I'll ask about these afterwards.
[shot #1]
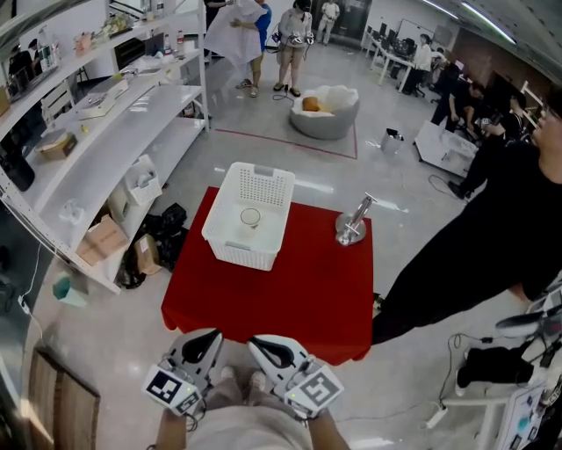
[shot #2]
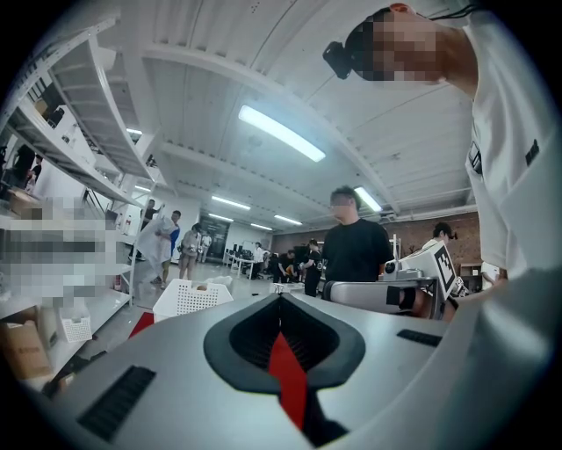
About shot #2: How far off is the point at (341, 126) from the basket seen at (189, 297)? ~7.8 feet
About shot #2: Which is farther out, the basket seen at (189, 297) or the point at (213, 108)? The point at (213, 108)
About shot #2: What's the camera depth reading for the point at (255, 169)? ~9.6 feet
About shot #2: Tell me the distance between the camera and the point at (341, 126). ~4.9 feet
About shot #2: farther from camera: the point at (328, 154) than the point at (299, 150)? Yes
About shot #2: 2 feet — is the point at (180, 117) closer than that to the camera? No
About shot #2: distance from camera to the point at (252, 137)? ~5.1 feet
